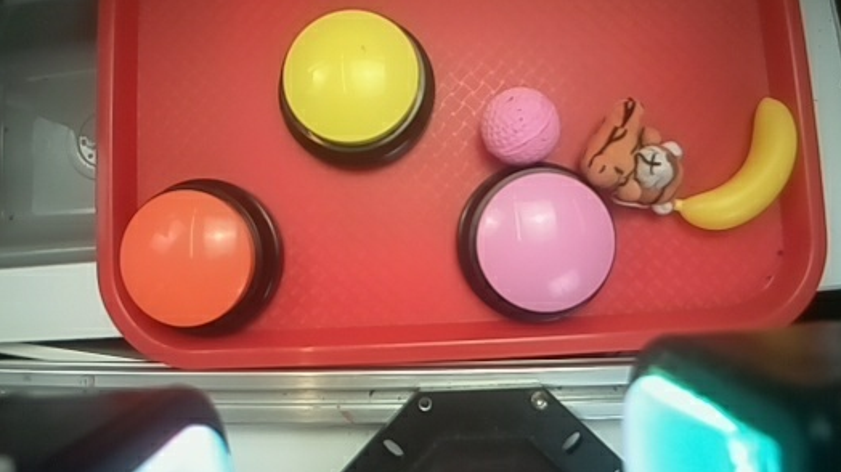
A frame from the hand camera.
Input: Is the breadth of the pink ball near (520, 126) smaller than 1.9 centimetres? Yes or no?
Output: no
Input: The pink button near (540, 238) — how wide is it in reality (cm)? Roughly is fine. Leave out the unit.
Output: 7
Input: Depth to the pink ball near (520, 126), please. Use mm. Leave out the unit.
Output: 267
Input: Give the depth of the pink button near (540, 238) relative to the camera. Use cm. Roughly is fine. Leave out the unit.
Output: 27
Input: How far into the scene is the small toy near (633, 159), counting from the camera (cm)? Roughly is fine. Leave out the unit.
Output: 27
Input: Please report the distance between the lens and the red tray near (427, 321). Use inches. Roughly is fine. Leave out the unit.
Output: 12
